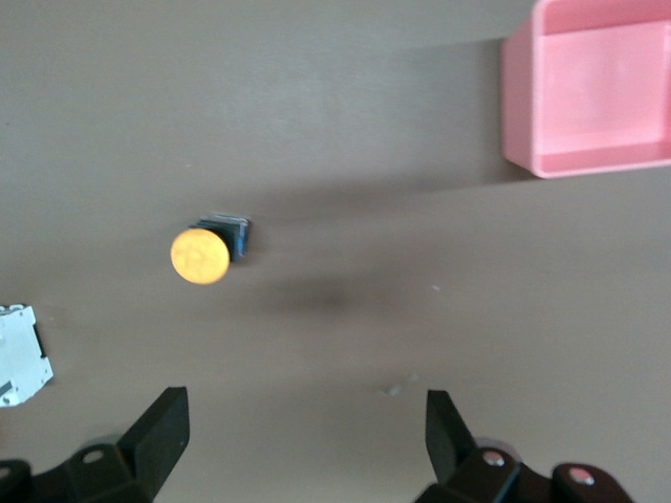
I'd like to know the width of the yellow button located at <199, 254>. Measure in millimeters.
39 millimeters
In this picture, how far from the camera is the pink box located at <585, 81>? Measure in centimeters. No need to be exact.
32 centimeters
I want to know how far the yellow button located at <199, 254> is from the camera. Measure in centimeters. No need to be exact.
27 centimeters
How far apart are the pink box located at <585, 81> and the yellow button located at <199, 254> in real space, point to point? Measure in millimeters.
324 millimeters
